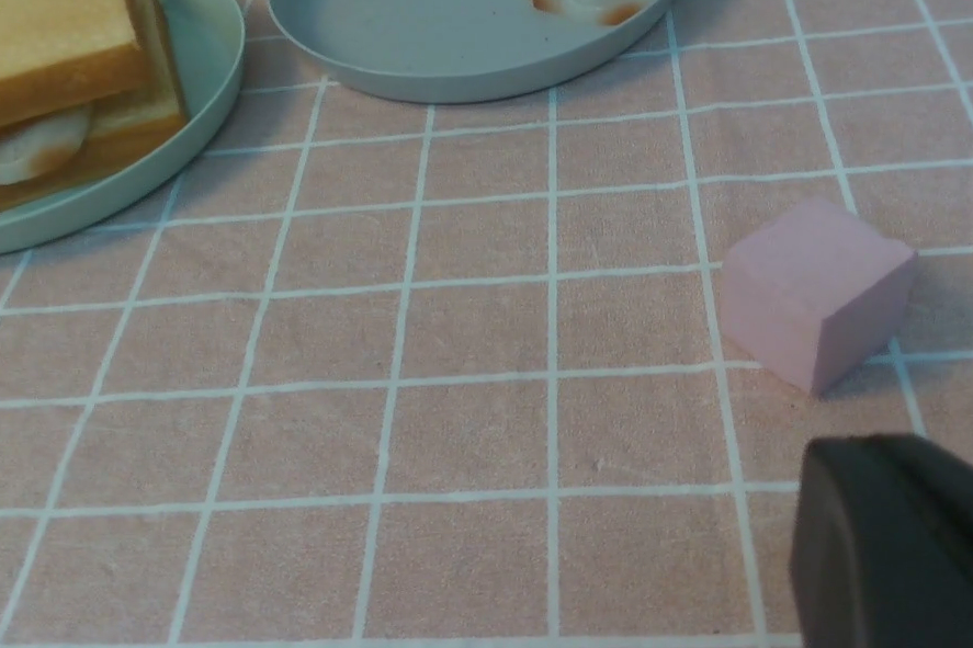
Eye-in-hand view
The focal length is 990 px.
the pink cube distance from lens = 25.2 cm
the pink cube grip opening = 5.0 cm
